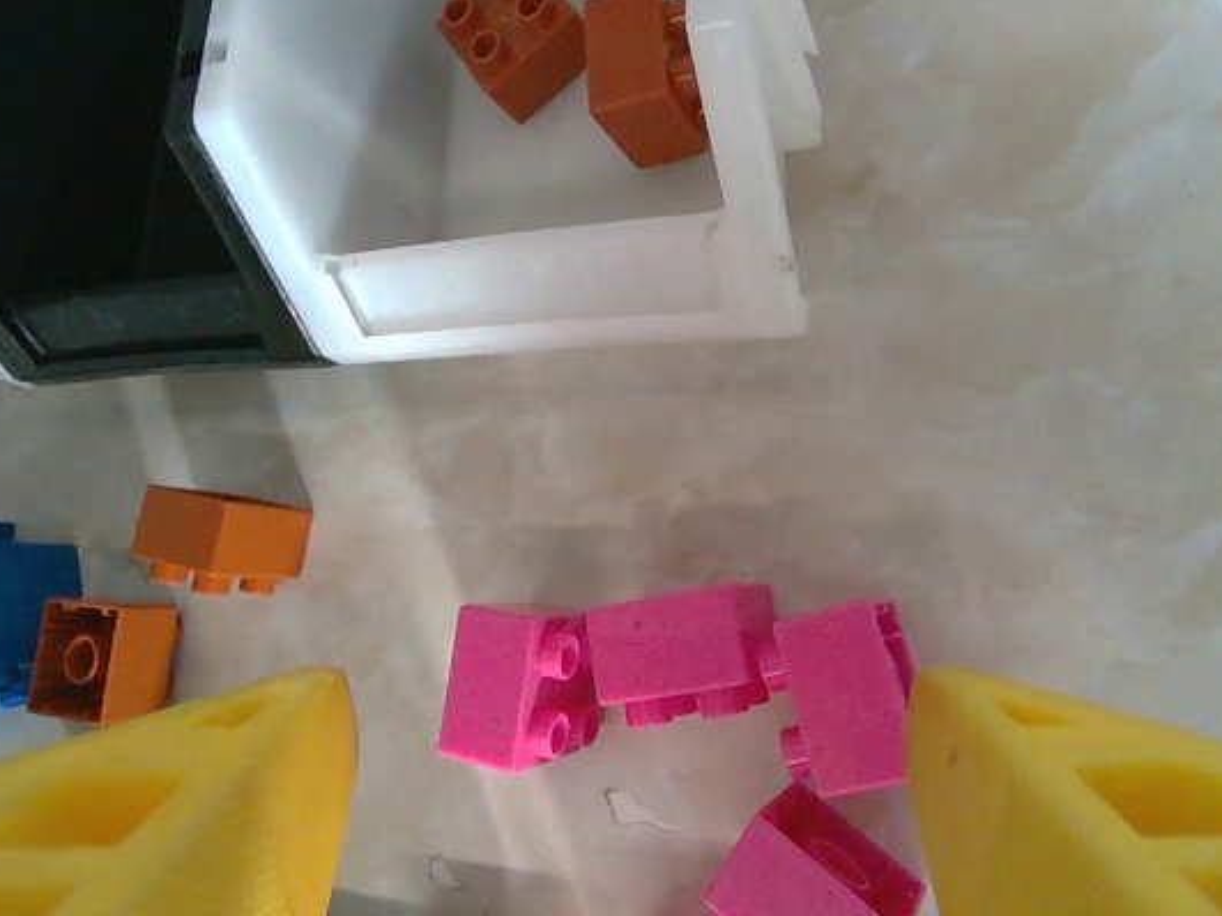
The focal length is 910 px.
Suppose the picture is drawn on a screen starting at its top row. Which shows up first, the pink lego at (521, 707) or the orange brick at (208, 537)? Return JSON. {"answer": "the orange brick"}
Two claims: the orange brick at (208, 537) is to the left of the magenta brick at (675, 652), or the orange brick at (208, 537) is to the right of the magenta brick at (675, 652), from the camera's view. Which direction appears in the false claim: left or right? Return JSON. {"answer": "right"}
